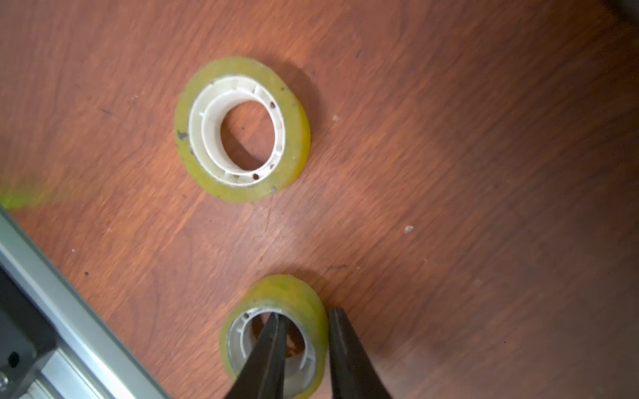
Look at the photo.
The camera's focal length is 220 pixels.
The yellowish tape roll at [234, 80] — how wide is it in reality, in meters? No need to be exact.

My estimate is 0.05 meters.

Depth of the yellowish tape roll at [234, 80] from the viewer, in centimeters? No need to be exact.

It's roughly 8 centimeters from the lens.

